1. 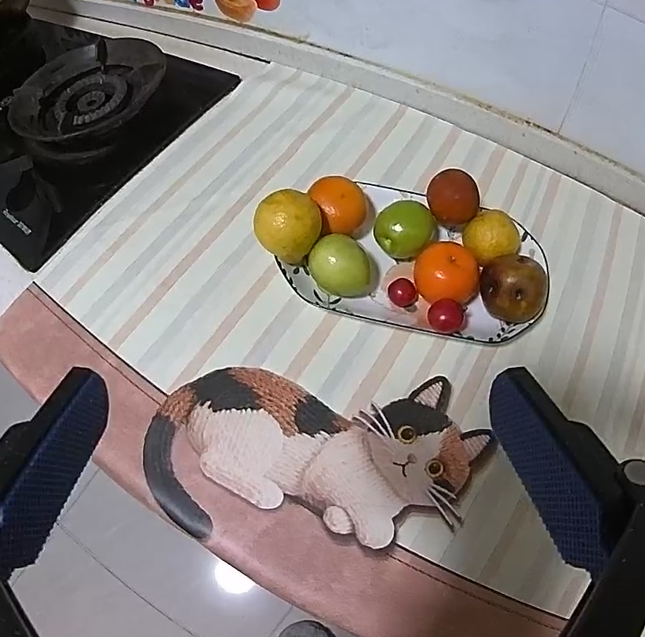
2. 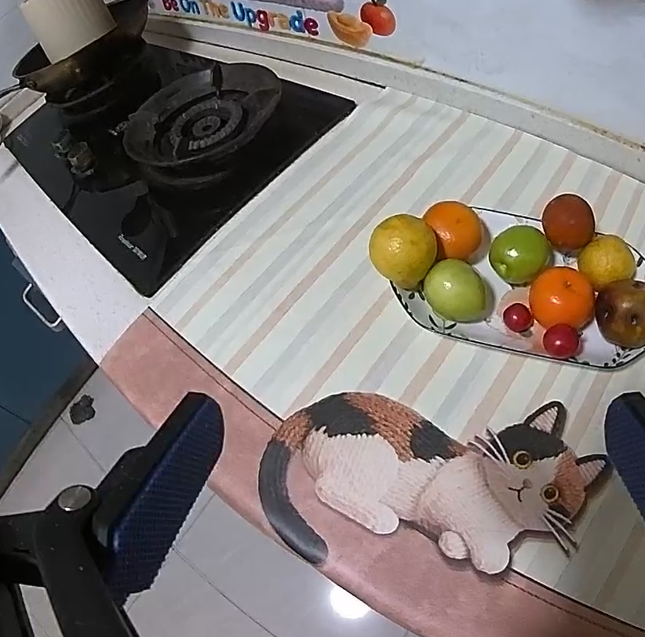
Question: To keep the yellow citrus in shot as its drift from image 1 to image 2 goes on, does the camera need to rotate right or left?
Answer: right

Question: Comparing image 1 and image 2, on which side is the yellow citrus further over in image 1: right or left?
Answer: left

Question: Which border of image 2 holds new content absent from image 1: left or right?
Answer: left

